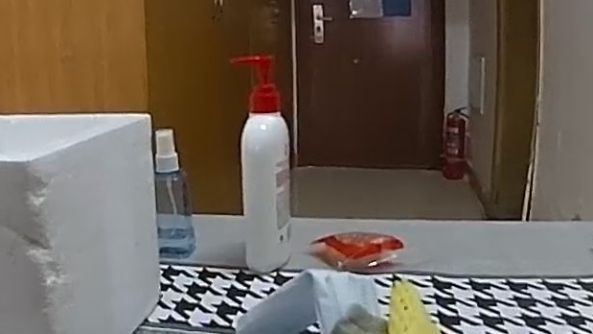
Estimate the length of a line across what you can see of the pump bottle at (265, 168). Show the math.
Real size ~ 20.1 cm
Endpoints: (257, 54), (273, 270)
Size in pixels = sqrt((273 - 257)**2 + (270 - 54)**2) = 217 px
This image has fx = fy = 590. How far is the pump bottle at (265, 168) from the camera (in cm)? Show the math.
Depth = focal length * real size / size in pixels = 590 * 20.1 / 217 = 54.6 cm
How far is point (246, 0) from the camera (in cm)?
272.7
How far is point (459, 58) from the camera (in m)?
3.77
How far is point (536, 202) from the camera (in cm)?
203.9
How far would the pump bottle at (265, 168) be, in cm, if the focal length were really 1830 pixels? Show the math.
Depth = focal length * real size / size in pixels = 1830 * 20.1 / 217 = 169.5 cm
